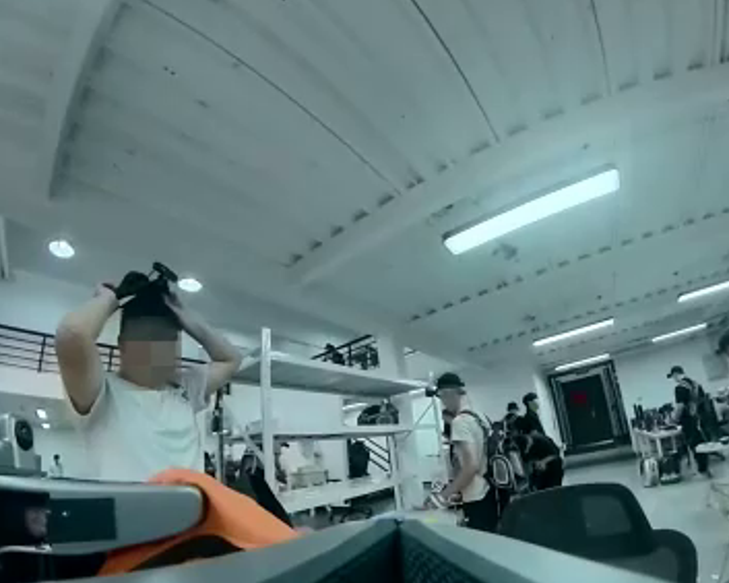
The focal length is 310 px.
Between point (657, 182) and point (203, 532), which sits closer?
point (203, 532)

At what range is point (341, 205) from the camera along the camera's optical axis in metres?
2.413

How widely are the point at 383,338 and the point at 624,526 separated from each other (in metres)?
3.504

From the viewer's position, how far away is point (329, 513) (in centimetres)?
452.2

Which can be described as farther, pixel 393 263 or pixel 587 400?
pixel 587 400

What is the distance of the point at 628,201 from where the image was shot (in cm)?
229.8

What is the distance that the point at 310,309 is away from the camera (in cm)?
333.0

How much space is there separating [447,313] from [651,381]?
3903mm

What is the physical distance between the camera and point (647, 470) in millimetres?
3104

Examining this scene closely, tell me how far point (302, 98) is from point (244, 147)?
48.1 centimetres

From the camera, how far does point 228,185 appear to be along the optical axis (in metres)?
2.110

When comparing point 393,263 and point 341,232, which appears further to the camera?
point 393,263

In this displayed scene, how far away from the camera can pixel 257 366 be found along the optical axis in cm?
194.8

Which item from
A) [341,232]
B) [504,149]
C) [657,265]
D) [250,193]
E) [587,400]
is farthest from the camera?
[587,400]

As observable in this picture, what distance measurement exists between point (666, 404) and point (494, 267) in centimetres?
421.3

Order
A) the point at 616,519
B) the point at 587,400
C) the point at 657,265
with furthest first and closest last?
the point at 587,400, the point at 657,265, the point at 616,519

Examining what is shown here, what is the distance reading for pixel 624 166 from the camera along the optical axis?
6.462 ft

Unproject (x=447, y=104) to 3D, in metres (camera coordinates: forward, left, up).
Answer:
(1.705, -0.445, 1.089)

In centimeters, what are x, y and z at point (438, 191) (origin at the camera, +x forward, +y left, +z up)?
(209.8, -48.8, 68.7)

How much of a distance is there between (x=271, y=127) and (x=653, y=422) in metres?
6.480

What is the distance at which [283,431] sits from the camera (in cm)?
168.5

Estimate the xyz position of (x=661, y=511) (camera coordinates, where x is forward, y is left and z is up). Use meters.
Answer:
(2.040, -3.413, -2.307)

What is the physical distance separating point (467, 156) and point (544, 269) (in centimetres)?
203.2
